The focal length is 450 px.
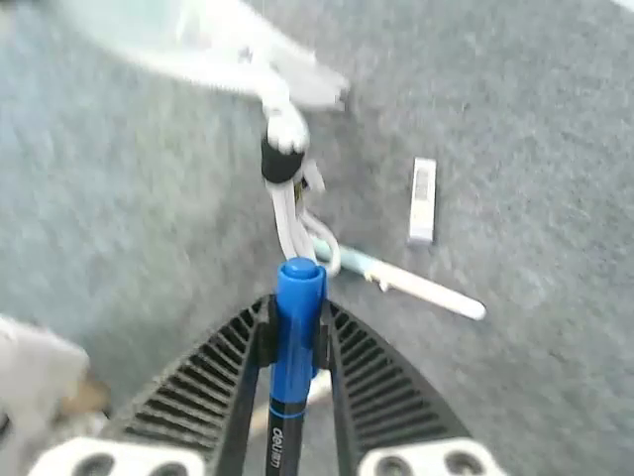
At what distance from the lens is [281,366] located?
0.129 metres

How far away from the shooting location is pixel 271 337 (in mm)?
122

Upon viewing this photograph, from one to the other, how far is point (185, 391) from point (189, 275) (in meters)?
0.227

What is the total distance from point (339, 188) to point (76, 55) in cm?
25.1

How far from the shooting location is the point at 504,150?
336 mm

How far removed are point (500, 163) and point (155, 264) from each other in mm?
261

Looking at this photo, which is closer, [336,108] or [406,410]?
[406,410]

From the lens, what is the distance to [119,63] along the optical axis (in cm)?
37.0

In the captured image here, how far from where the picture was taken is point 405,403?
92 millimetres

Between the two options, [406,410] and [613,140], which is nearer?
[406,410]

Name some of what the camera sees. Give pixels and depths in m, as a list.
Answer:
- blue pen (298,283): 0.120 m

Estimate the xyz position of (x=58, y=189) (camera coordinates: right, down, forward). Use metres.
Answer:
(-0.199, -0.037, 0.334)

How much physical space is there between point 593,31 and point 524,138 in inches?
4.95

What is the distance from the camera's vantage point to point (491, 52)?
368 millimetres

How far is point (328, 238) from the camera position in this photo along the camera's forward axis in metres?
0.307

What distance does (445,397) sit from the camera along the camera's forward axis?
0.916 feet

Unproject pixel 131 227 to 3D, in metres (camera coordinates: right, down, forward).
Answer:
(-0.140, -0.008, 0.323)
